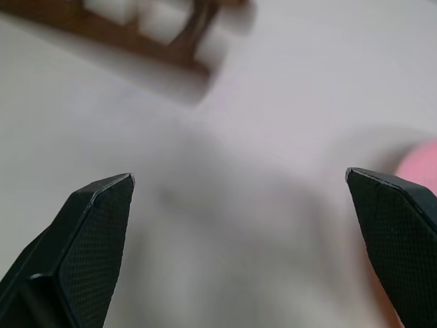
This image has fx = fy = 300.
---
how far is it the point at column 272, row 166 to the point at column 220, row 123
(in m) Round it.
About 0.04 metres apart.
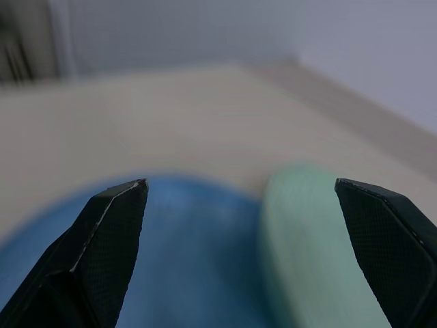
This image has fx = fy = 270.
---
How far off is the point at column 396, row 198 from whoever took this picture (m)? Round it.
Its depth is about 0.07 metres.
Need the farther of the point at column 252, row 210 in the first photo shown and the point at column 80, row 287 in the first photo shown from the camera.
The point at column 252, row 210 in the first photo shown, it's more distant.
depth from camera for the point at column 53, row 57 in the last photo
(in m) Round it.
Estimated at 0.86 metres.
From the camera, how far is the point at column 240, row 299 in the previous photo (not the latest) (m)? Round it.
Looks like 0.12 metres.
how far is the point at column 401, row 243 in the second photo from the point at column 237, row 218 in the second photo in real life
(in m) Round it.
0.14 metres or so.
